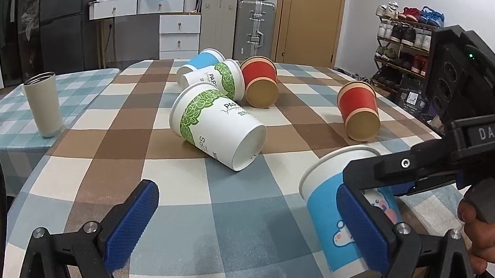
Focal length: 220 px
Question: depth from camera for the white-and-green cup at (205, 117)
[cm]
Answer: 22.1 cm.

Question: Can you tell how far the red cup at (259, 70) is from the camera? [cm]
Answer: 39.7 cm.

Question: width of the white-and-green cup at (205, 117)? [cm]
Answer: 6.4 cm.

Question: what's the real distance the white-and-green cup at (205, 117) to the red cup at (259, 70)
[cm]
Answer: 21.0 cm.

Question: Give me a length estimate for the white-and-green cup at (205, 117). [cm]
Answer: 11.2 cm.

